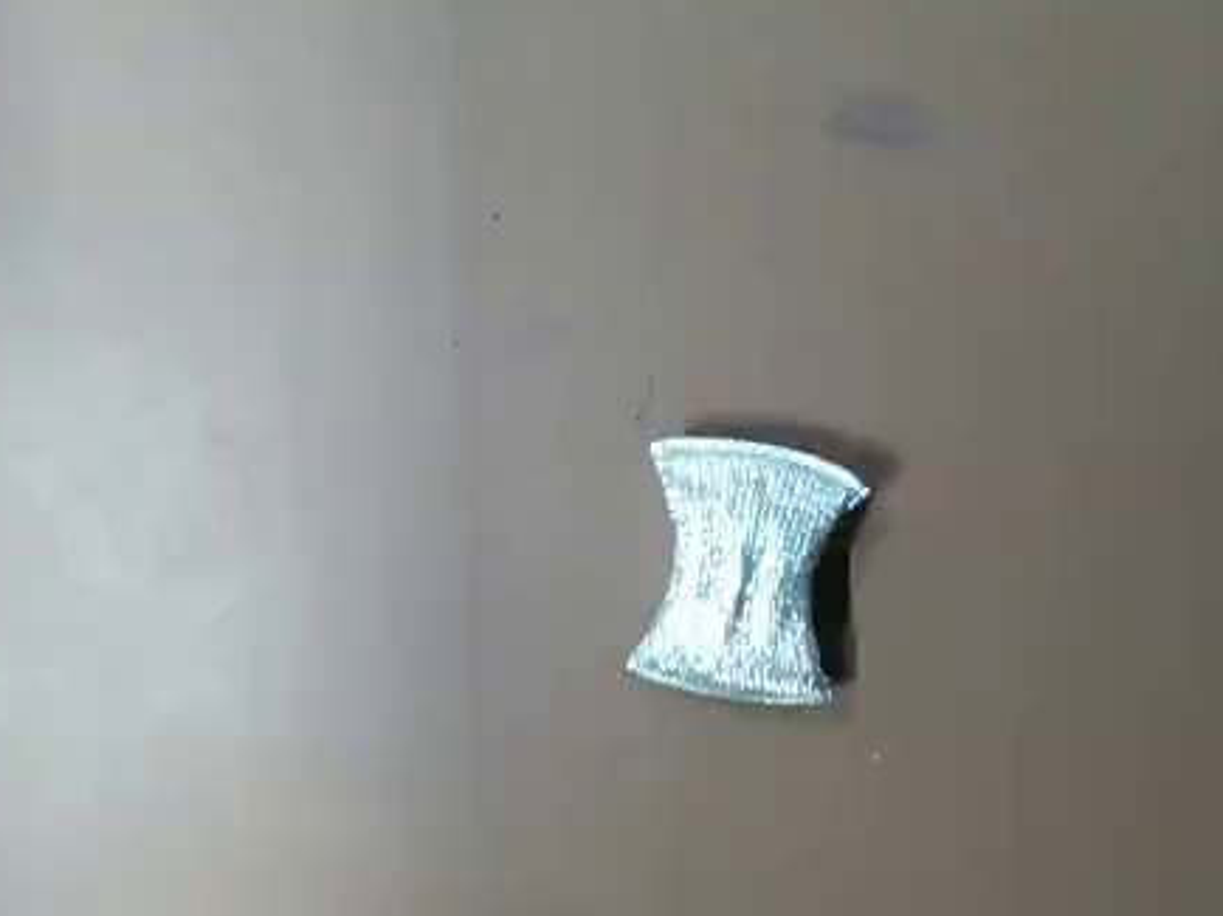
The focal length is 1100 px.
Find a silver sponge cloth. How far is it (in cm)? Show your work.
Pixel: (750, 503)
Edge pixels: (727, 696), (763, 442)
Size in pixels = √((763 - 727)² + (696 - 442)²) = 257 px
True size ≈ 11.8 cm
Distance from the camera = focal length · true size / size in pixels = 1100 · 11.8 / 257 = 50.5 cm
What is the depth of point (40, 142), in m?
0.451
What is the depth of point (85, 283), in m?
0.468
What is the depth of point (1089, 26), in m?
0.421
